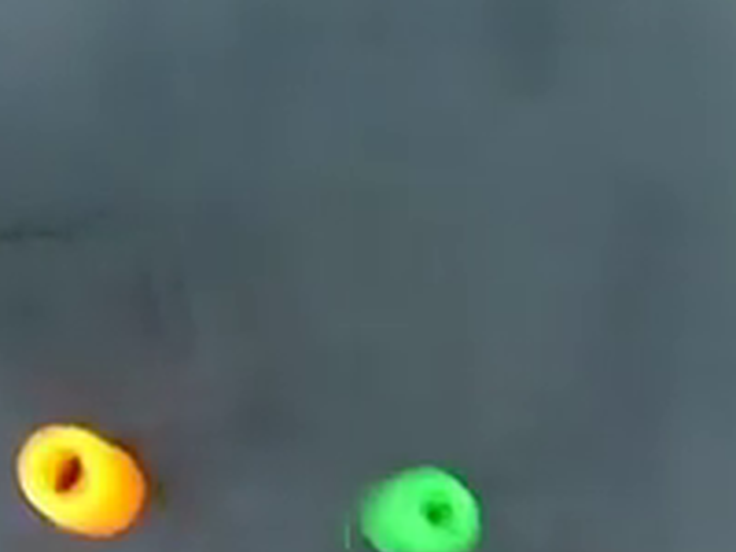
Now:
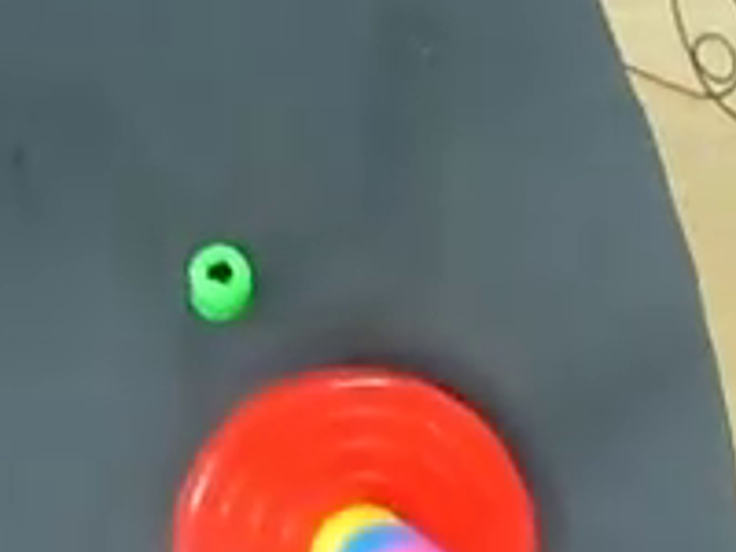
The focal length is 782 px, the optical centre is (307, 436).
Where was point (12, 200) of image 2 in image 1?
[147, 336]
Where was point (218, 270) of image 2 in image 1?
[435, 510]
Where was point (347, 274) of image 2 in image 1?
[563, 525]
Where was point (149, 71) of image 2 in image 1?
[355, 206]
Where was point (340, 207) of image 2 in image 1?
[567, 438]
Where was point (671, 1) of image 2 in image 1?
out of view
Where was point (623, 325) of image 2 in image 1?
out of view
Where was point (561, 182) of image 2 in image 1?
out of view
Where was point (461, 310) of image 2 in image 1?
out of view
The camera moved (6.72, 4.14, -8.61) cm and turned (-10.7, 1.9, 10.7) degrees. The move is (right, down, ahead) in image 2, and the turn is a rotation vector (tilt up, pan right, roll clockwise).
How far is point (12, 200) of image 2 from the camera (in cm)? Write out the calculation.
In image 1: (147, 336)
Lens distortion: too large to triangulate
Depth by eye: about 35.5 cm
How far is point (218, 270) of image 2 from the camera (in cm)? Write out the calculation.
In image 1: (435, 510)
Lens distortion: small
With the camera's turn undone = (435, 510) rotated by (10.7, -1.9, -10.7) degrees = (407, 342)
Disparity in x = 407 - 218 = 189 px
Pixels from centre = 407 - 307 = 100 px
Depth = (focal length * move right - pixels from centre * move ahead) / disparity = (782 * 6.72 - 100 * (-8.61)) / 189 = (5255.04 - (-861)) / 189 = 6116.04 / 189 = 32.4 cm
